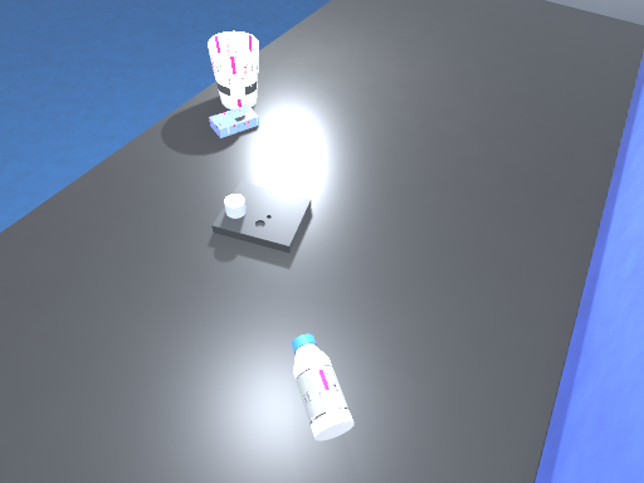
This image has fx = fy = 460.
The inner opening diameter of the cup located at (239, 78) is 9.4 cm.
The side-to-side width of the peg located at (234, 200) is 3.2 cm.
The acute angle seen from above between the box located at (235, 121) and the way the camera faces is 53 deg.
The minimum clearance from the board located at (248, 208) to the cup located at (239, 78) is 23.1 cm.
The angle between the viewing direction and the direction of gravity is 40 deg.
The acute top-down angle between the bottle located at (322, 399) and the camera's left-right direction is 71 deg.
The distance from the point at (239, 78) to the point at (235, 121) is 8.3 cm.
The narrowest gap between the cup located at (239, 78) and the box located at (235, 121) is 1.5 cm.
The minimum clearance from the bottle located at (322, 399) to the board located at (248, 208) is 16.2 cm.
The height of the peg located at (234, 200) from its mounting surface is 2.4 cm.
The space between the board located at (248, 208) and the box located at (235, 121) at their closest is 14.7 cm.
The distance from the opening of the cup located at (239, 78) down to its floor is 11.7 cm.
